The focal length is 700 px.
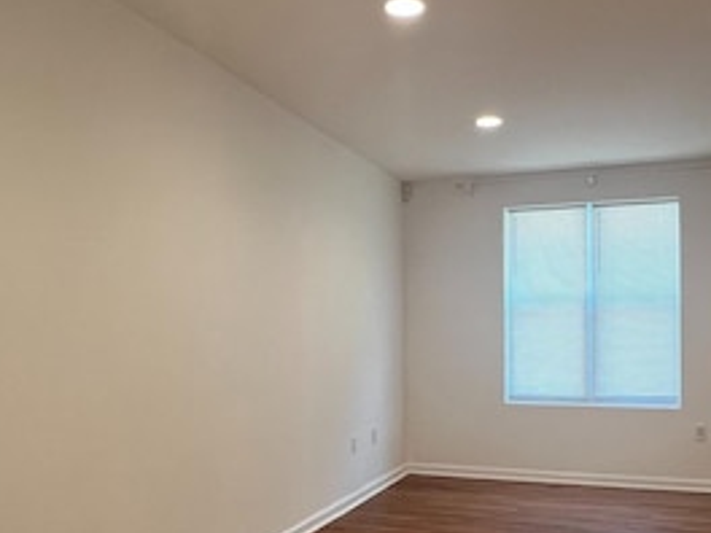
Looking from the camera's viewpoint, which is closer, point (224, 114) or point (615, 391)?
point (224, 114)

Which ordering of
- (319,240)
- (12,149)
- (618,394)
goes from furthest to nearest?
(618,394)
(319,240)
(12,149)

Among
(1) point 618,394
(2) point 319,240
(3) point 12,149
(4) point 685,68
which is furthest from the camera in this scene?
(1) point 618,394

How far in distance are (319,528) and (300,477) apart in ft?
1.38

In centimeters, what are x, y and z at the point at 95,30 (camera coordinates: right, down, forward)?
(-99, -89, 291)

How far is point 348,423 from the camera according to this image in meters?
5.07

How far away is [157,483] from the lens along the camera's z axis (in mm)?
3083

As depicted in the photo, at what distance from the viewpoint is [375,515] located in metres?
4.78

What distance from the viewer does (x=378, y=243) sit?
5786mm

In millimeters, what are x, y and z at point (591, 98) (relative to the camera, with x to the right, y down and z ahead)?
(1369, -945, 4036)

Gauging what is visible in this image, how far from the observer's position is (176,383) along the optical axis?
3249mm

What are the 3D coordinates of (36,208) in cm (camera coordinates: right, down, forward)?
(-111, -19, 260)

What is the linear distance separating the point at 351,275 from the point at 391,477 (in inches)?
73.6

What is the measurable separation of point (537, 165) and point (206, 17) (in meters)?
3.32

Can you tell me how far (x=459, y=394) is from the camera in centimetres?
607

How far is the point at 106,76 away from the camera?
117 inches

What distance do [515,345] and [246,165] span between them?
316 centimetres

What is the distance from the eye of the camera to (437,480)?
5.86 meters

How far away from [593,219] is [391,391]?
2.26 m

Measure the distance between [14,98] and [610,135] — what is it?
3.69 m

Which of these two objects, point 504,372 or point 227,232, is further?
point 504,372

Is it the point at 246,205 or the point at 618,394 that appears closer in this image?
the point at 246,205

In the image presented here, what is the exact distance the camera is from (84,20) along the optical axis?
2.86 meters
